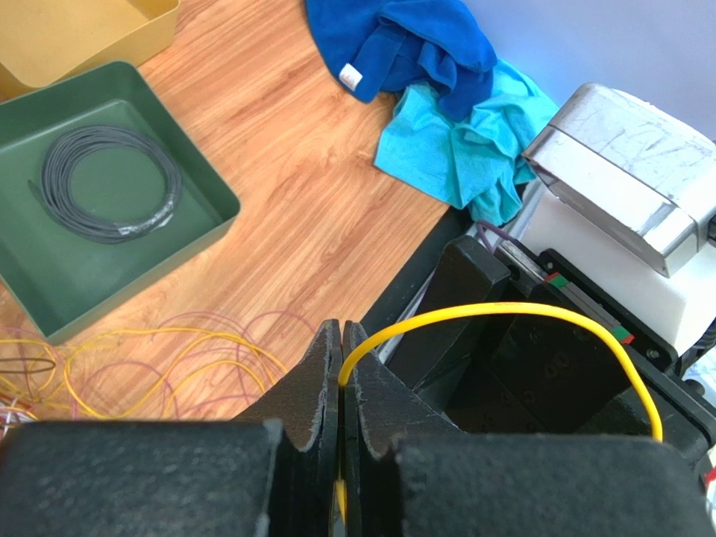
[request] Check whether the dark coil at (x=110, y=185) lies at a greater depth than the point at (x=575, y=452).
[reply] Yes.
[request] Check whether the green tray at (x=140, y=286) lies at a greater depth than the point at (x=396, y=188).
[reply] No.
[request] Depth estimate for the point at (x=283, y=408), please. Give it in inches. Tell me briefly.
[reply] Seen from the camera, the point at (x=283, y=408) lies at a depth of 3.2in.
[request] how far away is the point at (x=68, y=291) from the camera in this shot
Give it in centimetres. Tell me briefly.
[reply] From where the picture was taken, the point at (x=68, y=291) is about 41.7cm away.
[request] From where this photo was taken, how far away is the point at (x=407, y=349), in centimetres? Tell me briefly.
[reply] The point at (x=407, y=349) has a depth from the camera of 17.5cm.
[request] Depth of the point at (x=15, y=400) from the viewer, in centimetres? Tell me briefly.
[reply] The camera is separated from the point at (x=15, y=400) by 36.5cm.
